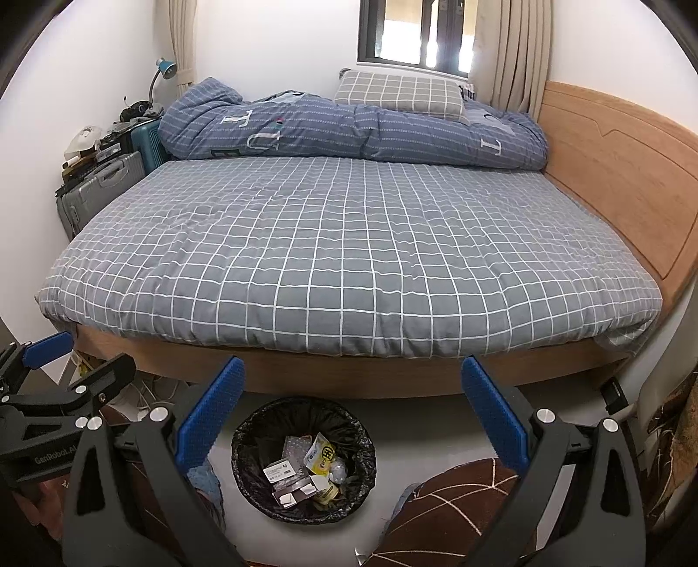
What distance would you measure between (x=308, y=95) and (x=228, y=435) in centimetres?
134.0

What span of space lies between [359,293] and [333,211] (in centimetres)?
28.7

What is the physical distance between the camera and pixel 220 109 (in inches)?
38.29

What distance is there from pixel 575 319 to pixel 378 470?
2.068ft

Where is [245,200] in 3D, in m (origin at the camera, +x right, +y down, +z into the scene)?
(-0.293, -0.223, 0.649)

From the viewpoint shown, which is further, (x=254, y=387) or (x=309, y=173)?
(x=309, y=173)

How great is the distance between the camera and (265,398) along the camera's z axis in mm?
772

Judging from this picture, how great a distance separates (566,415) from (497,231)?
781mm

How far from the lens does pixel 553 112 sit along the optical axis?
0.944 metres

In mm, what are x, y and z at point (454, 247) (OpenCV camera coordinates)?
(210, -79, 539)

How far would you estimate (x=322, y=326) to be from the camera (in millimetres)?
382

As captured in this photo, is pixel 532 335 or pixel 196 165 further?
pixel 196 165

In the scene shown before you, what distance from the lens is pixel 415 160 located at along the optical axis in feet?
3.311

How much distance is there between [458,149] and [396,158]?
0.275 meters

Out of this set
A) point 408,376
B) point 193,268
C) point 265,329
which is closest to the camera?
point 265,329

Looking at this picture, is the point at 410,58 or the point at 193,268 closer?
the point at 193,268

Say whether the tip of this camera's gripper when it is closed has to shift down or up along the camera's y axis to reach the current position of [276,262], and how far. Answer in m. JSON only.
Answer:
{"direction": "up", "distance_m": 0.074}

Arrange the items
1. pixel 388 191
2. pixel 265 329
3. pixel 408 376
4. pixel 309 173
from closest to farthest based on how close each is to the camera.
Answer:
pixel 265 329 < pixel 408 376 < pixel 388 191 < pixel 309 173

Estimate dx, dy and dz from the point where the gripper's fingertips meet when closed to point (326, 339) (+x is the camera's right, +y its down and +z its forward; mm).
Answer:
(-43, 43, 252)

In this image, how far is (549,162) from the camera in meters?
1.071

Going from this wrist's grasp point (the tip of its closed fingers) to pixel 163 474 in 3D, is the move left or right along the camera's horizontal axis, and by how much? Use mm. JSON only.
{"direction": "left", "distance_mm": 49}

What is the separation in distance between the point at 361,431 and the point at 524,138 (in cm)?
141.8

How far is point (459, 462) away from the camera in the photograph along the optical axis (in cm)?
63.4

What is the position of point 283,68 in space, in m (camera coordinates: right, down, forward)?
(-0.398, -1.189, 1.087)

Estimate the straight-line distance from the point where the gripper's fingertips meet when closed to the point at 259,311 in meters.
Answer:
0.294

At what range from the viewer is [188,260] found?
1.420ft

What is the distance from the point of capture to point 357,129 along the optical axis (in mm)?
925
